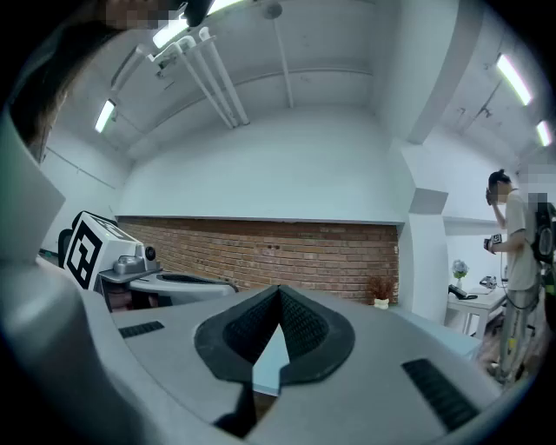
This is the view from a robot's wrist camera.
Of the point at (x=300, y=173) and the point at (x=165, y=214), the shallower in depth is the point at (x=300, y=173).
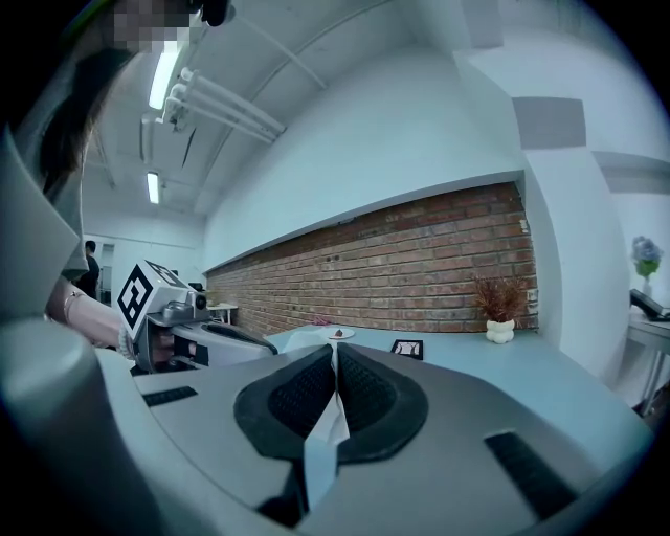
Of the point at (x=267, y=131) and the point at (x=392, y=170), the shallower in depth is the point at (x=392, y=170).
